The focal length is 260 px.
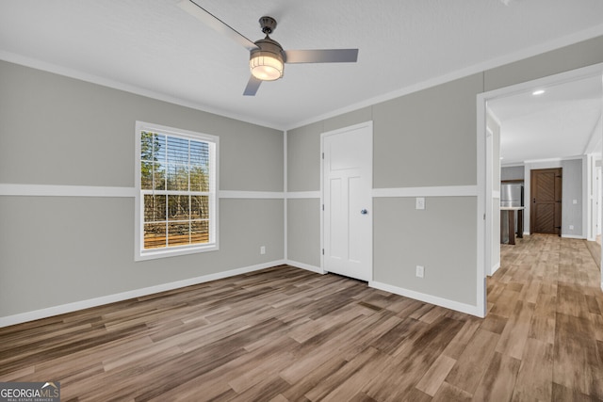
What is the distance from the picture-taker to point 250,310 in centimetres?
282

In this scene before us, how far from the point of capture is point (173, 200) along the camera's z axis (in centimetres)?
358

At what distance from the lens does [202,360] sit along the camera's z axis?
1.96 metres

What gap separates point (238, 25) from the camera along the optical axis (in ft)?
6.79

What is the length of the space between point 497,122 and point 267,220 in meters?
4.25

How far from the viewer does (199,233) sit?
387cm

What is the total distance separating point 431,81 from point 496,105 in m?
1.40

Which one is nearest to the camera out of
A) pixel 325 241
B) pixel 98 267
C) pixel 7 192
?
pixel 7 192

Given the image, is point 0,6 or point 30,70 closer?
point 0,6

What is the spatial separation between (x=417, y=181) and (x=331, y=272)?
198 cm

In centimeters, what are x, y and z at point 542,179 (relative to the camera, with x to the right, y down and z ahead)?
(820, -74, 884)

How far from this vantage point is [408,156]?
3.20m

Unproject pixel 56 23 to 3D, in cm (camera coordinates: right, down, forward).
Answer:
(-192, -140, 203)

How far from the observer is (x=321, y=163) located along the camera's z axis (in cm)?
425

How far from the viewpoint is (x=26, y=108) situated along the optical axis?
8.38 feet

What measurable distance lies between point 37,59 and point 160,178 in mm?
1591

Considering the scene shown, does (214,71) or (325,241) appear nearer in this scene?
(214,71)

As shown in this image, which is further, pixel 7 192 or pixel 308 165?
pixel 308 165

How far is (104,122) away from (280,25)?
2.33m

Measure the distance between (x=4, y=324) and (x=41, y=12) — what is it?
2.74 m

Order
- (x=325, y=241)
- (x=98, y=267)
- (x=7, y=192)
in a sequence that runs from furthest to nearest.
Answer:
(x=325, y=241)
(x=98, y=267)
(x=7, y=192)

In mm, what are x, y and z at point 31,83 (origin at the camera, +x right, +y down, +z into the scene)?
(-2674, -1166, 2570)

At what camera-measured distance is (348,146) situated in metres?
3.88
